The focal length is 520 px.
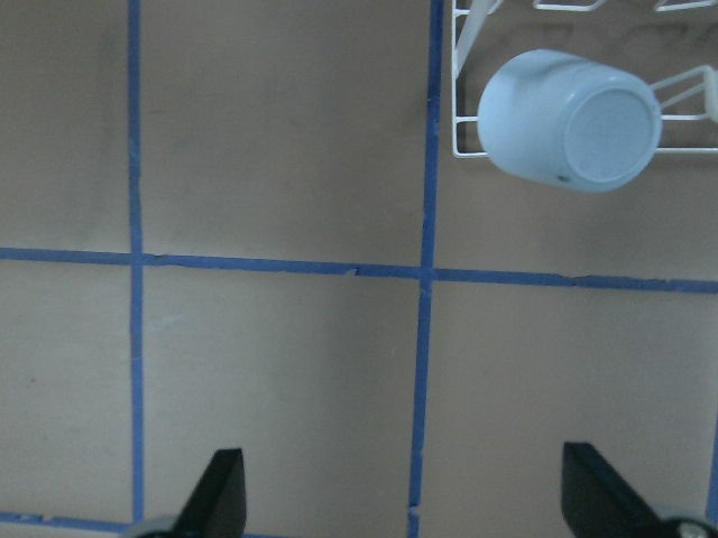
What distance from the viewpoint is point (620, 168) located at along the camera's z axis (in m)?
0.249

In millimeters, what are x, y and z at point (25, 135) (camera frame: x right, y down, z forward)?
(-276, -110, 427)

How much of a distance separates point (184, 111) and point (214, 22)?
72 millimetres

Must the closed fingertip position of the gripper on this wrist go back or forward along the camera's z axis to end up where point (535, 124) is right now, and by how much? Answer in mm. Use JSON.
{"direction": "forward", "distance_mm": 104}

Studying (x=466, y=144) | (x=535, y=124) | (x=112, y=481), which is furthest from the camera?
(x=112, y=481)

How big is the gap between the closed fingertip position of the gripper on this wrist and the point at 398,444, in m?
0.287

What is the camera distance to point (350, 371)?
1.408 feet

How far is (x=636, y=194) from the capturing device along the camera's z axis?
1.306 ft

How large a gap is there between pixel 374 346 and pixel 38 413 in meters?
0.299

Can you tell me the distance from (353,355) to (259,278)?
3.93 inches

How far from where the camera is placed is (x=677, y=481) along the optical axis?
0.420m

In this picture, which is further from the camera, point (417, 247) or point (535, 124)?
point (417, 247)

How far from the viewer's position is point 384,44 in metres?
0.400

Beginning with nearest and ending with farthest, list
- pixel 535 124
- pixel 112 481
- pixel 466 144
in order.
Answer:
pixel 535 124
pixel 466 144
pixel 112 481

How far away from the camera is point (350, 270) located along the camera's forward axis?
42.0cm

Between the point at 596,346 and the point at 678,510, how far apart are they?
15.3 centimetres

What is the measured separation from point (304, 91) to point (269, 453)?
299mm

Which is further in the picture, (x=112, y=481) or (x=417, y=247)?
(x=112, y=481)

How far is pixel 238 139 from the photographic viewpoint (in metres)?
0.415

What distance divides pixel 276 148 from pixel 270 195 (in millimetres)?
37

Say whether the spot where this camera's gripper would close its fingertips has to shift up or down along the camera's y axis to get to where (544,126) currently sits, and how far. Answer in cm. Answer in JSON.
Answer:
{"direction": "up", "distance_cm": 12.8}

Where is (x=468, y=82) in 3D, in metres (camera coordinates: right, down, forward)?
(0.082, -0.142, 0.398)

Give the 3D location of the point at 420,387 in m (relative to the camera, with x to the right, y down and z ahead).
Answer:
(0.048, 0.097, 0.426)

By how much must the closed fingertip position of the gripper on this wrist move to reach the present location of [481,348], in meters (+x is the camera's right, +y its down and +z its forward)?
(0.085, 0.006, 0.259)

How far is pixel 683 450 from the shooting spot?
0.416 m

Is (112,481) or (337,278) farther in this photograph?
(112,481)

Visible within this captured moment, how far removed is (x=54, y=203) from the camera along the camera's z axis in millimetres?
432
